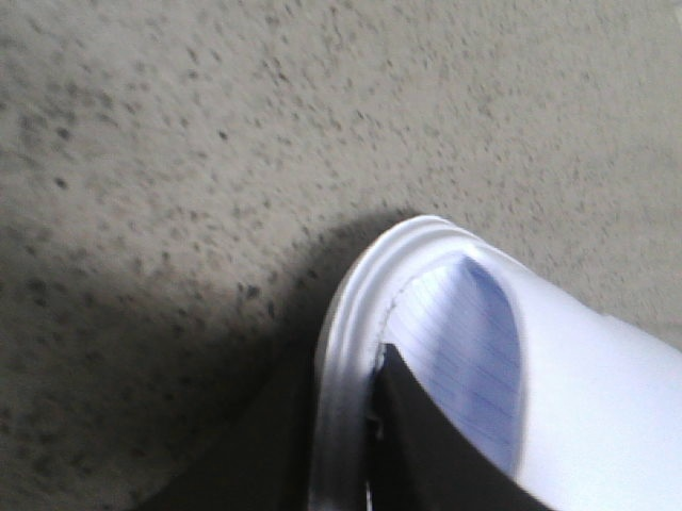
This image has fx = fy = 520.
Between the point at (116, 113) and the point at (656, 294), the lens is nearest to the point at (116, 113).
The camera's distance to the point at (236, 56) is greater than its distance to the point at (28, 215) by 29 mm.
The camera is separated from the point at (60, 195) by 94 mm.
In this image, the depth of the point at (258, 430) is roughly 78 mm.
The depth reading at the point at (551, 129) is 226 mm.
